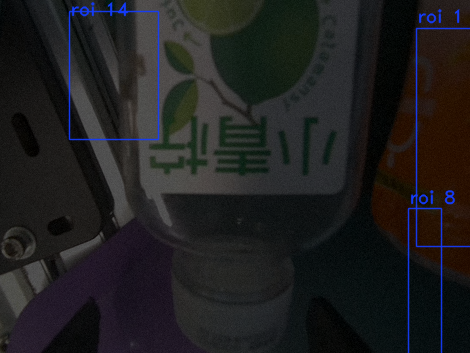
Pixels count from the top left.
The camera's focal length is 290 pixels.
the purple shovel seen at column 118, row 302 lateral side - left
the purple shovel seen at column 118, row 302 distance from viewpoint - 11.6 cm
